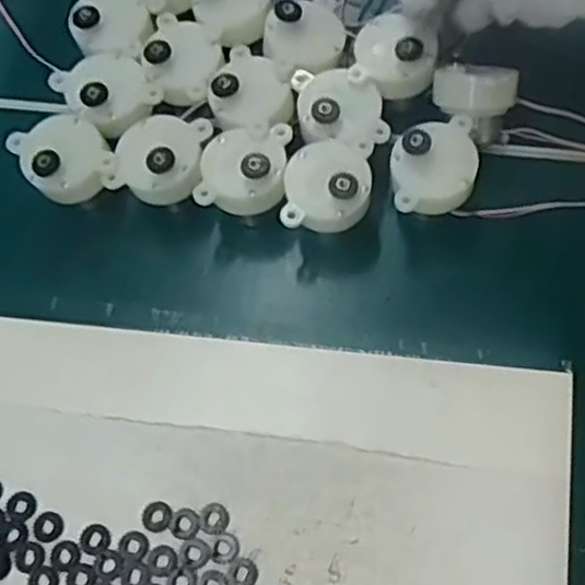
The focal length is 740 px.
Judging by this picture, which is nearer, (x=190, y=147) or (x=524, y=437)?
(x=524, y=437)

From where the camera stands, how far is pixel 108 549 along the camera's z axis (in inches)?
10.08

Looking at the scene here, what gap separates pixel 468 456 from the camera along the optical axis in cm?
25.6

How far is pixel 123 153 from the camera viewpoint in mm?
295

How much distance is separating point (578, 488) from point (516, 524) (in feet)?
0.085

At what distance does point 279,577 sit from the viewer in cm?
24.6

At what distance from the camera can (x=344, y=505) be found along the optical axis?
25.3 cm

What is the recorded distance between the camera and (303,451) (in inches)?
10.37

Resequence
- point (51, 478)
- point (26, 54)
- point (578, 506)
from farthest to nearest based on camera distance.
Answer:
point (26, 54)
point (51, 478)
point (578, 506)

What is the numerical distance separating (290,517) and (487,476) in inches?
2.78

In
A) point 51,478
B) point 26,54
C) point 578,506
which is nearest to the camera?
point 578,506

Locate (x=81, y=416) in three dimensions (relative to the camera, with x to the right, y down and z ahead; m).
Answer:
(-0.078, 0.046, 0.279)

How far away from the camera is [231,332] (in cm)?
28.7

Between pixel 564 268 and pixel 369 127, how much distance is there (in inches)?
3.69

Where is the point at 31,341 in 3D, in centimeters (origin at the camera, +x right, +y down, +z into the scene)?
(-10.0, 2.0, 29.3)

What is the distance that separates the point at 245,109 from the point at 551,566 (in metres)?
0.202

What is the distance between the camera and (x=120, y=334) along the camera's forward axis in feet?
0.954

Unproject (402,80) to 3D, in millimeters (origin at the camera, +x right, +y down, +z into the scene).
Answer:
(43, -81, 294)

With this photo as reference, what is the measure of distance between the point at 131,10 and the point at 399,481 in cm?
21.9

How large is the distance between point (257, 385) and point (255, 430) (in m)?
0.017

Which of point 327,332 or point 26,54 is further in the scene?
point 26,54

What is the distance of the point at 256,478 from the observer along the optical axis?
0.262 metres

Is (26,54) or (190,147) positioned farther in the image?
(26,54)
